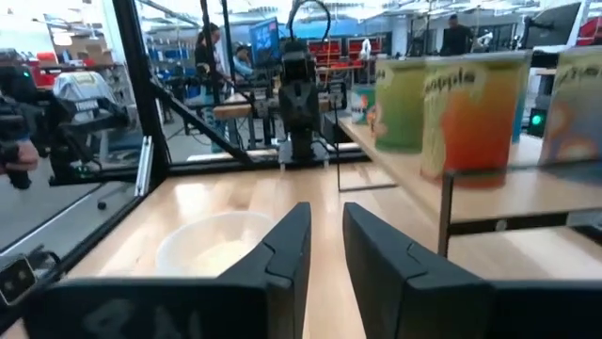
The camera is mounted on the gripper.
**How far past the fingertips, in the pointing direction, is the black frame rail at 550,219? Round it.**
Approx. 3 in.

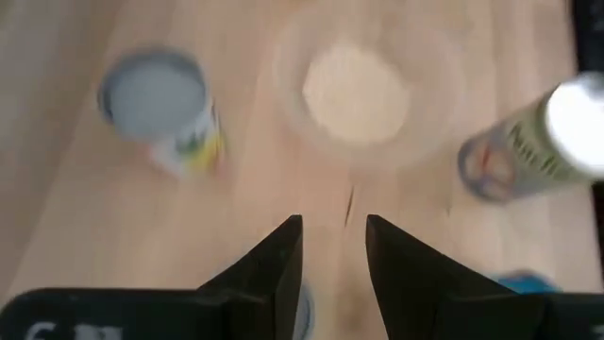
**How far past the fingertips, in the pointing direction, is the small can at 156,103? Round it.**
Approx. 3 in.

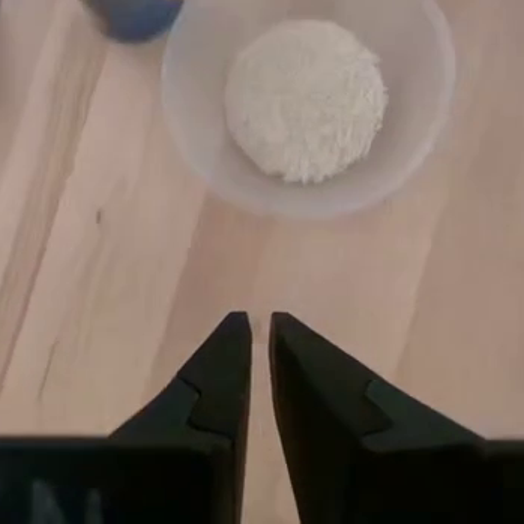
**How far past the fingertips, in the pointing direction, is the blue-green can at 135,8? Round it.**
Approx. 9 in.

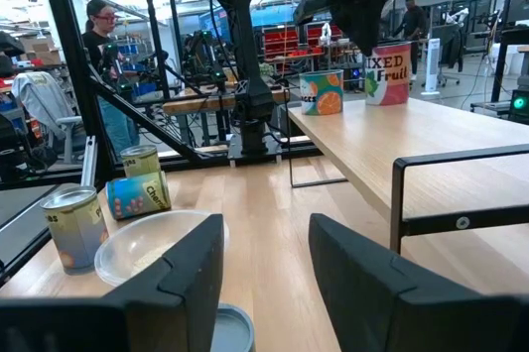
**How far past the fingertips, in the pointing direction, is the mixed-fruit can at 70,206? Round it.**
Approx. 10 in.

